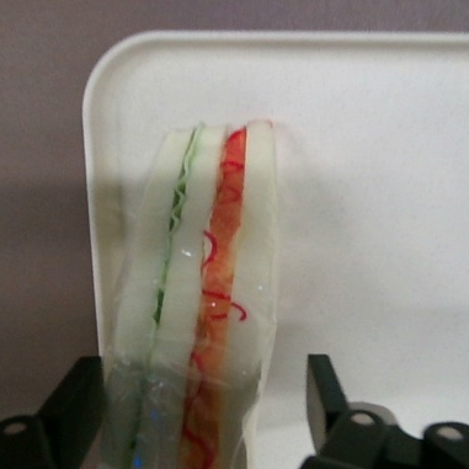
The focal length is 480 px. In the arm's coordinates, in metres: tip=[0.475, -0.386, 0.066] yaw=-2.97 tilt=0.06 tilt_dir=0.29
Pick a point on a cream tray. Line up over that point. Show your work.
Cream tray: pixel (459, 220)
Going straight down, the gripper lands at: (228, 367)
Gap right in the image ≈ 0.096 m
Gap up in the image ≈ 0.039 m
Image right, in the arm's axes = (cos(yaw), sin(yaw)) = (cos(-2.97), sin(-2.97)) = (-0.985, -0.171)
Image up, in the arm's axes = (-sin(yaw), cos(yaw)) = (0.171, -0.985)
Move = gap right × image right + gap up × image up = 0.096 × (-0.985, -0.171) + 0.039 × (0.171, -0.985) = (-0.088, -0.055) m
Goal = tip + move = (0.475, -0.386) + (-0.088, -0.055) = (0.387, -0.441) m
Distance to move = √((-0.088)² + (-0.055)²) = 0.104 m
Already lined up (within 0.02 m)? 0.104 ≥ 0.02, so no
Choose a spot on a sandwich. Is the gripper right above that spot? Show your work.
Sandwich: pixel (198, 281)
Going straight down, the gripper lands at: (228, 367)
Gap right in the image ≈ -0.010 m
Gap up in the image ≈ 0.029 m
Image right, in the arm's axes = (cos(yaw), sin(yaw)) = (cos(-2.97), sin(-2.97)) = (-0.985, -0.171)
Image up, in the arm's axes = (-sin(yaw), cos(yaw)) = (0.171, -0.985)
Move = gap right × image right + gap up × image up = -0.010 × (-0.985, -0.171) + 0.029 × (0.171, -0.985) = (0.015, -0.027) m
Goal = tip + move = (0.475, -0.386) + (0.015, -0.027) = (0.490, -0.413) m
Distance to move = √(0.015² + (-0.027)²) = 0.031 m
Lined up (within 0.02 m)? 0.031 ≥ 0.02, so no
